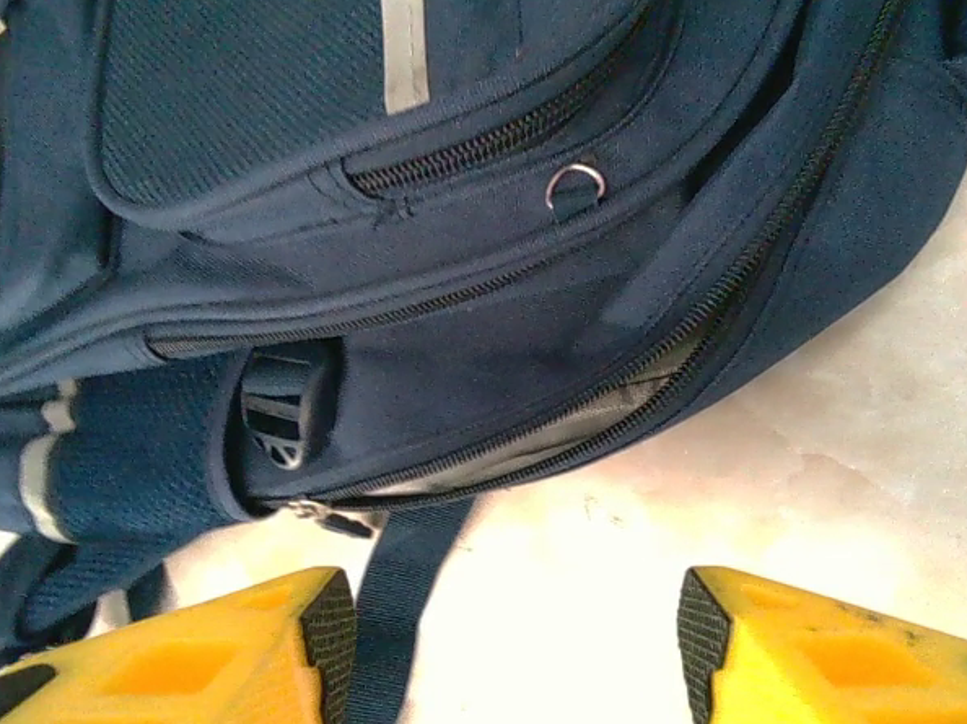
If this photo were mirrored by mistake, on which side of the dark strap located at (x=391, y=612) would the zip located at (x=595, y=417) appear, left or right?
[A] right [B] left
B
With y growing downward, would a filter keeping objects whose y is greater than the y of the dark strap located at (x=391, y=612) keep the zip located at (x=595, y=417)?
[A] yes [B] no
B
Which way would a fan aimed from the dark strap located at (x=391, y=612) at the zip located at (x=595, y=417) push the air, left or right as seen by the camera?
[A] right [B] left
A
